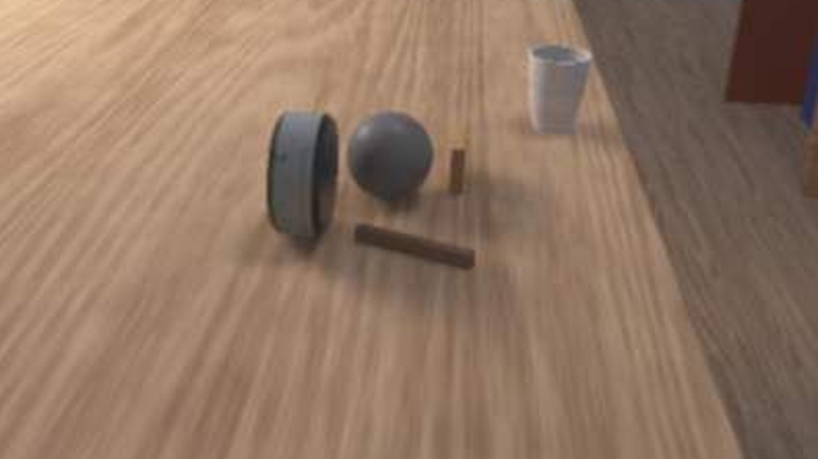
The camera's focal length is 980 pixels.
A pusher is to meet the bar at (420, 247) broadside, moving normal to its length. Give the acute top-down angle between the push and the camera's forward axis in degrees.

25

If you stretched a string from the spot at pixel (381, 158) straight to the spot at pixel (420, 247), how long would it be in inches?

3

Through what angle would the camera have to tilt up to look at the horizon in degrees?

27

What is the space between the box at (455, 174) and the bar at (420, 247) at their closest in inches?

4

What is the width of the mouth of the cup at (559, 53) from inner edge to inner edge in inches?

2

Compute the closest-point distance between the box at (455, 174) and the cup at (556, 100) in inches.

4

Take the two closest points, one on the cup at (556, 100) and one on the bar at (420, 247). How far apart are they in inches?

10

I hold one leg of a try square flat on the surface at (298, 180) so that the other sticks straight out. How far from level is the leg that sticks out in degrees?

17

